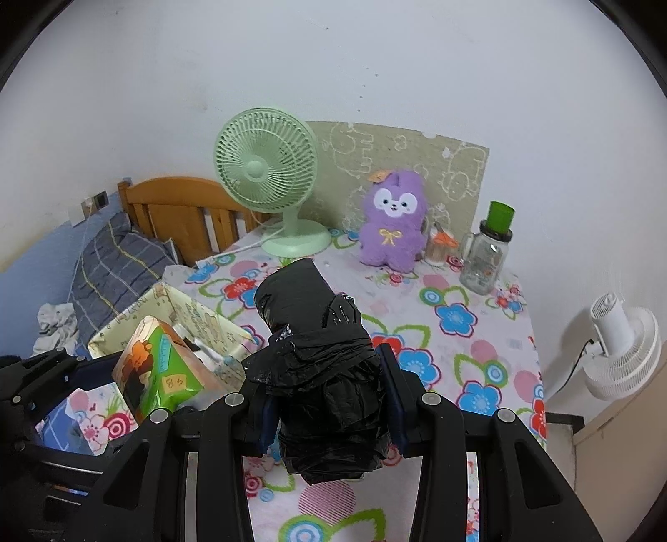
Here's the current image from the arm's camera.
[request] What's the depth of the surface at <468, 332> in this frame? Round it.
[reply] Around 40 centimetres.
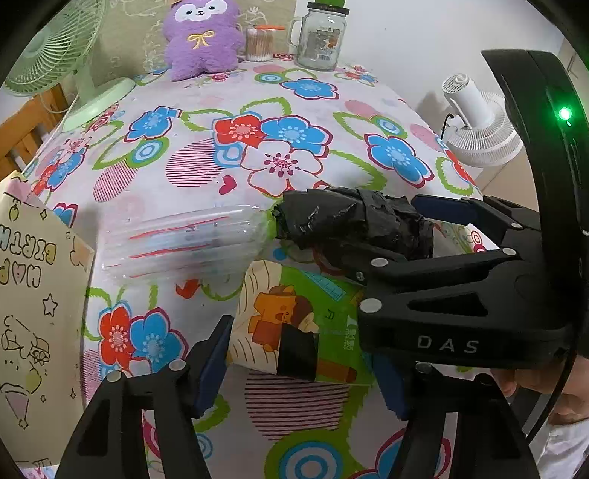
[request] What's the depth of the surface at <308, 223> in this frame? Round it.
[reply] Around 13 centimetres.
